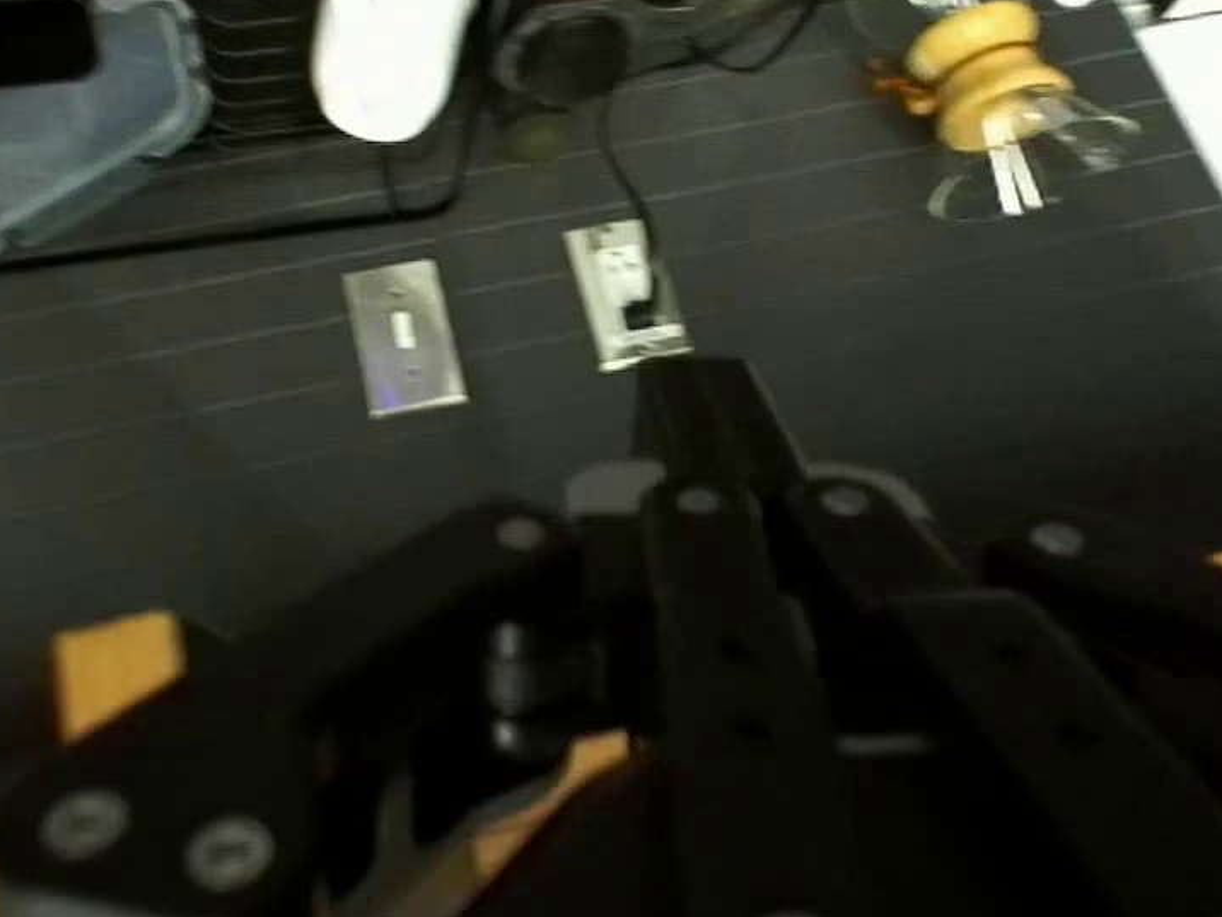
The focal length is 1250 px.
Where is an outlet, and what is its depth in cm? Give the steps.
Position in the image: (627, 294)
Opposite edges: (582, 304), (666, 281)
Size in pixels = sqrt((666 - 582)^2 + (304 - 281)^2) = 87 px
Actual size ≈ 6.6 cm
Depth = focal length * actual size / size in pixels = 1250 * 6.6 / 87 = 94.8 cm
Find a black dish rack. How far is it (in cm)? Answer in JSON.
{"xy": [273, 38], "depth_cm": 81.2}
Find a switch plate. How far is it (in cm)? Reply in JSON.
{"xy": [405, 338], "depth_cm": 89.5}
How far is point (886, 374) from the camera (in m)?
0.894
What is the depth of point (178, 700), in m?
0.096
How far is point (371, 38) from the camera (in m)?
0.774
